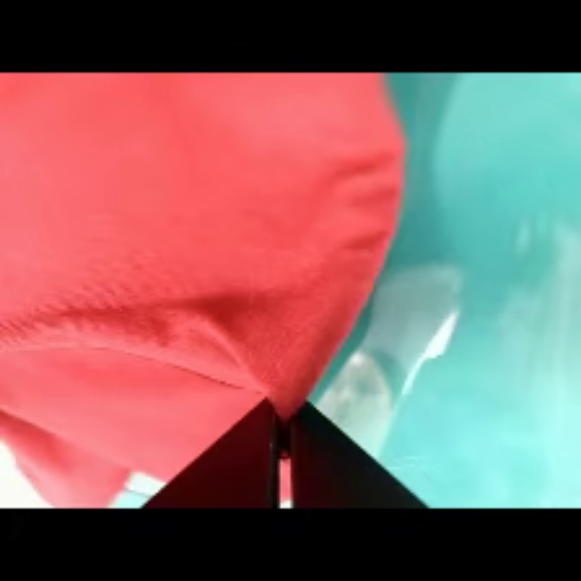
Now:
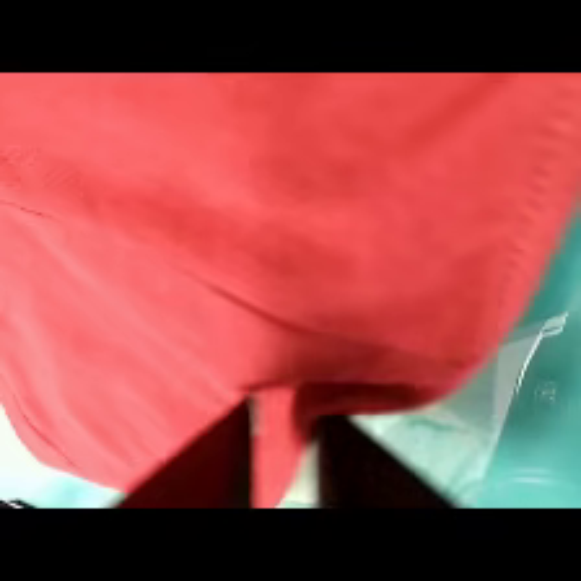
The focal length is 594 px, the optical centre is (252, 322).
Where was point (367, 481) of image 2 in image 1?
on the gripper
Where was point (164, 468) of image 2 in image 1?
on the gripper
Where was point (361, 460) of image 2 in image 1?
on the gripper
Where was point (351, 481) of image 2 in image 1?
on the gripper
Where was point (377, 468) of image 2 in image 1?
on the gripper
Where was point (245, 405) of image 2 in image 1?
on the gripper
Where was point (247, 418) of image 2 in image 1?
on the gripper
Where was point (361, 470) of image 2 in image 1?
on the gripper
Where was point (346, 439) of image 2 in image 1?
on the gripper
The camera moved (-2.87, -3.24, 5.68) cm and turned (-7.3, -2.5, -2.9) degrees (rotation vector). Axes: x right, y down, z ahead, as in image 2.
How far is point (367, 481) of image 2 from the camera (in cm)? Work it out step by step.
Match in image 1: it moves with the camera, so can't triangulate
Depth ≈ 11.1 cm
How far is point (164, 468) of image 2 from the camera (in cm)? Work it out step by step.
Match in image 1: it moves with the camera, so can't triangulate
Depth ≈ 11.9 cm
